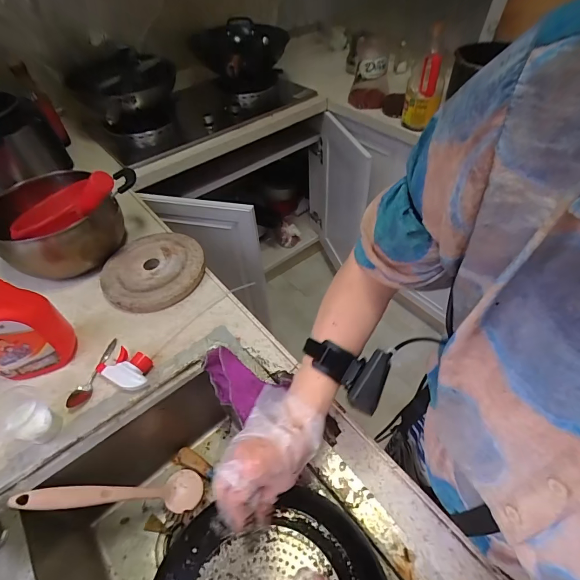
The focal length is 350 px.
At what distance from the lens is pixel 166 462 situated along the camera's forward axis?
65.6 centimetres

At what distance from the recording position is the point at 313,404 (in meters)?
0.384

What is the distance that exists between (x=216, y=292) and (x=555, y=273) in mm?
572

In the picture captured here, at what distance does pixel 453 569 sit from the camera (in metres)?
0.395

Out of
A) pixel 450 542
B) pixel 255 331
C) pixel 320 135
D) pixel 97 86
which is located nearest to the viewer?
pixel 450 542

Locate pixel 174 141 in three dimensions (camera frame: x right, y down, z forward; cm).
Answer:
(-42.6, -55.0, 130.6)

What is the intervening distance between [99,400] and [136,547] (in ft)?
0.838

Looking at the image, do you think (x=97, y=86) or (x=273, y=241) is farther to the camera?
(x=273, y=241)

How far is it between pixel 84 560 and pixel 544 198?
74.9 centimetres

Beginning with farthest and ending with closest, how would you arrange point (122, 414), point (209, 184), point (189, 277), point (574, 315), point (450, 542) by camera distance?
point (209, 184)
point (189, 277)
point (122, 414)
point (450, 542)
point (574, 315)

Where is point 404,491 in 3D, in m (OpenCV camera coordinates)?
(0.145, 0.256, 0.449)

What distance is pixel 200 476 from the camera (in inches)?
24.60

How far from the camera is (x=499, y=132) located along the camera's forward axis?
0.689ft

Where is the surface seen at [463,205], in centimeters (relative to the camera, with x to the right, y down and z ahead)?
(11.9, -5.8, 24.2)

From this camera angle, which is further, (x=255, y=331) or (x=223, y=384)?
(x=255, y=331)

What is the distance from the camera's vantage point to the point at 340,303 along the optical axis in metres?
0.406

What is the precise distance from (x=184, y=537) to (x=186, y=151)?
1.101m

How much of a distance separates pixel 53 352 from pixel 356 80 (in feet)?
4.111

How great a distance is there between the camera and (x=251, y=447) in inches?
14.31

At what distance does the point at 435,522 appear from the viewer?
42.5cm

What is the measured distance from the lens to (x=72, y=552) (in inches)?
21.60

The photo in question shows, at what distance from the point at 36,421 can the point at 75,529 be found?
0.224m
